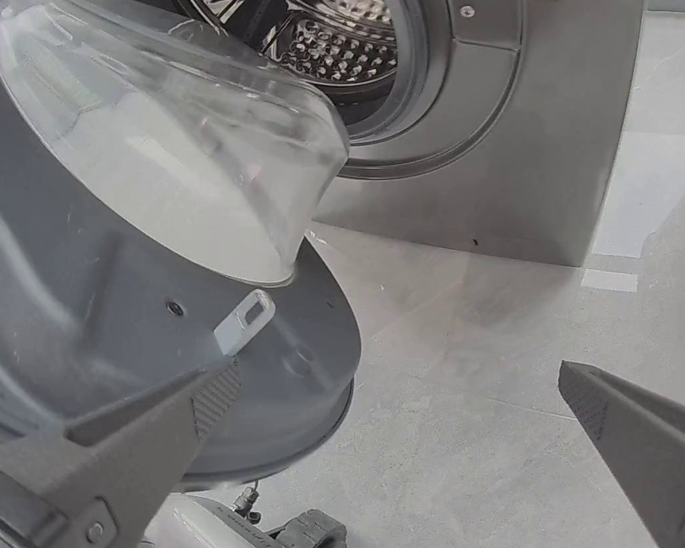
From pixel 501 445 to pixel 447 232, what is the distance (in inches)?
12.70

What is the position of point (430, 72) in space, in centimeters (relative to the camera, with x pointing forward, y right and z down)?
(21.8, 6.3, -14.6)

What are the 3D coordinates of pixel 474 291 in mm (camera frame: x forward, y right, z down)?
(544, 213, 34)

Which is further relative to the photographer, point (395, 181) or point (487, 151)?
point (395, 181)

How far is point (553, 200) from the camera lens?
12.15 inches

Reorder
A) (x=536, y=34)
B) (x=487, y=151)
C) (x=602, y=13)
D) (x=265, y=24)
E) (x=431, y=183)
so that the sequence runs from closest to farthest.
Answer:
1. (x=602, y=13)
2. (x=536, y=34)
3. (x=487, y=151)
4. (x=431, y=183)
5. (x=265, y=24)

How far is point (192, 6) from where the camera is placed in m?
0.326

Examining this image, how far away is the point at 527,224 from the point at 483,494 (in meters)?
0.385

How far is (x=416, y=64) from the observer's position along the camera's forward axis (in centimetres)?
21.4

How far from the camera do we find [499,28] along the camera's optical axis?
0.156 metres

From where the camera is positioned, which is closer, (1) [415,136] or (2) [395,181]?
(1) [415,136]

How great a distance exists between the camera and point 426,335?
1.841ft

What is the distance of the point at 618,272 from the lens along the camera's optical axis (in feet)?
1.419

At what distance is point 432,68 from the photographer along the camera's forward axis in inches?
8.41

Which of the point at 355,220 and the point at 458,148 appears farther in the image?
the point at 355,220

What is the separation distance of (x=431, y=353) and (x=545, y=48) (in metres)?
0.474

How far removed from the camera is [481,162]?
296 mm

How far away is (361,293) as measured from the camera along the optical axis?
2.119 feet

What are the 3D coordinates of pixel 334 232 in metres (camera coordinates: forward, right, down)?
(0.718, -0.018, -0.085)

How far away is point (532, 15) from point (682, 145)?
573 mm

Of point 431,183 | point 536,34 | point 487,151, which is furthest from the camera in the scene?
point 431,183

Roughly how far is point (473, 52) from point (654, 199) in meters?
0.490

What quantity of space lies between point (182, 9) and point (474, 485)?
0.730 meters
